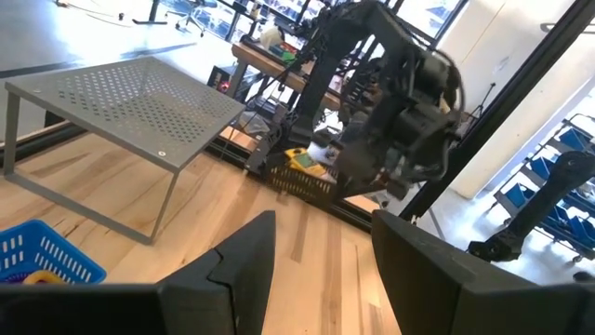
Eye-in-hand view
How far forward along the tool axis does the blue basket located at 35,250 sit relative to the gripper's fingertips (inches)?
7.8

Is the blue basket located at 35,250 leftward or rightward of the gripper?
left

